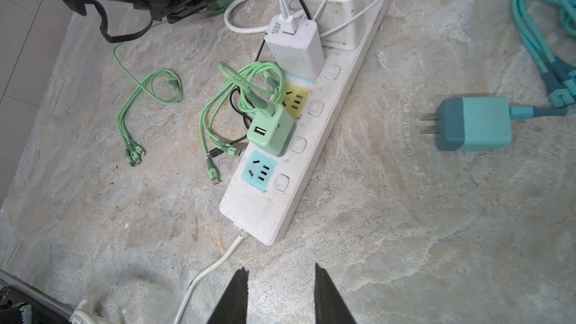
For someone standing opposite the camera and facing it, is the teal plug @ [474, 124] to their left or right of the green charger @ [270, 129]?

left

To tow the green charger @ [270, 129] farther from the teal plug @ [474, 124], which way should the robot drag it, right or left?

left

